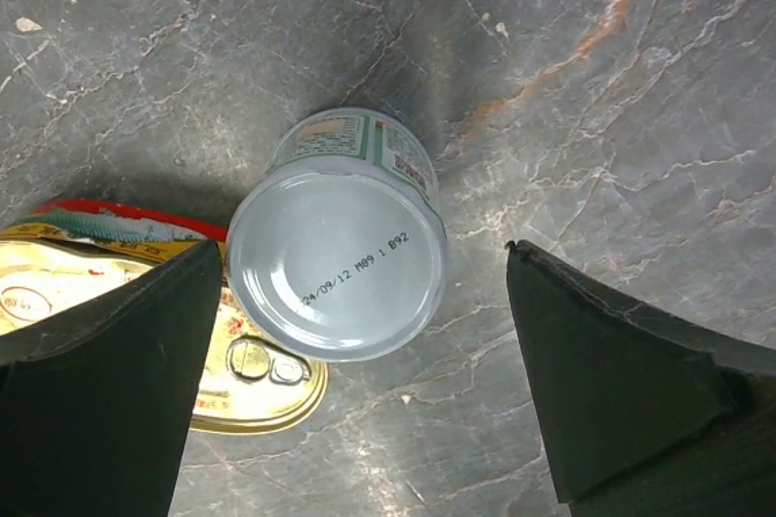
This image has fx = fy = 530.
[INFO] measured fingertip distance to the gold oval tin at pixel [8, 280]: 14 cm.
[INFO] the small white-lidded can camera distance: 15 cm.
